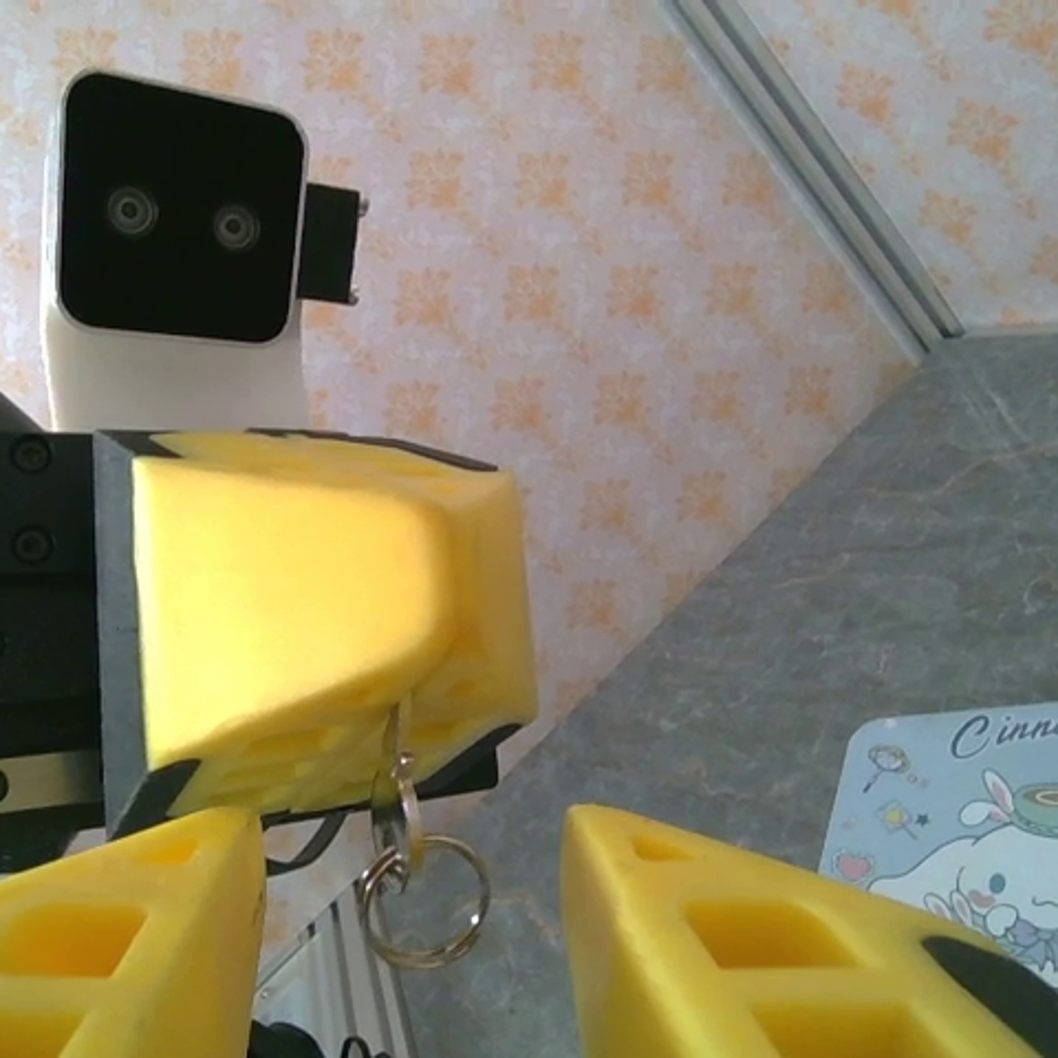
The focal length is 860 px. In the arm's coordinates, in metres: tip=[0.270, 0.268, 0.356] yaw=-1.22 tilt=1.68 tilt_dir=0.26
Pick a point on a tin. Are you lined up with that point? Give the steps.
Tin: pixel (975, 805)
Going straight down, the gripper lands at: (413, 846)
Offset right in the image ≈ 0.070 m
Offset up in the image ≈ 0.214 m
Image right, in the arm's axes = (cos(yaw), sin(yaw)) = (cos(-1.22), sin(-1.22)) = (0.344, -0.939)
Image up, in the arm's axes = (-sin(yaw), cos(yaw)) = (0.939, 0.344)
Move = offset right × image right + offset up × image up = 0.070 × (0.344, -0.939) + 0.214 × (0.939, 0.344) = (0.225, 0.008) m
Target = tip + move = (0.270, 0.268) + (0.225, 0.008) = (0.495, 0.276) m
Distance to move = √(0.225² + 0.008²) = 0.225 m
Lined up (within 0.02 m)? 0.225 ≥ 0.02, so no
